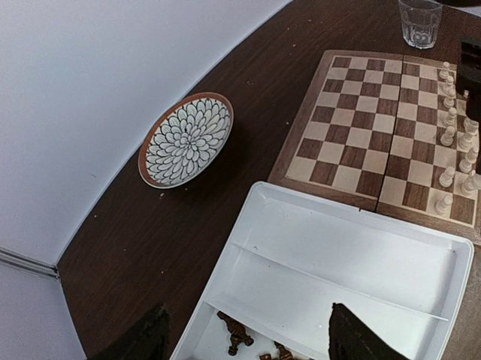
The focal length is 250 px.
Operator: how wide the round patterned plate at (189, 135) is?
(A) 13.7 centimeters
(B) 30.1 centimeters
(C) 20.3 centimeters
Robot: (C) 20.3 centimeters
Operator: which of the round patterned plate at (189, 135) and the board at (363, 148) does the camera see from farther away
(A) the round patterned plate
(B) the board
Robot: (A) the round patterned plate
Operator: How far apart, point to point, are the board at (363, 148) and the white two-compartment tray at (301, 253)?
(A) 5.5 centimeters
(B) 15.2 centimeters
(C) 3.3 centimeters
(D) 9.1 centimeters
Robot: (B) 15.2 centimeters
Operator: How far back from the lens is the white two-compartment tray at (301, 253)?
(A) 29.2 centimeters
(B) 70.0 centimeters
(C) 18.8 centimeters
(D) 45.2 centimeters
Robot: (A) 29.2 centimeters
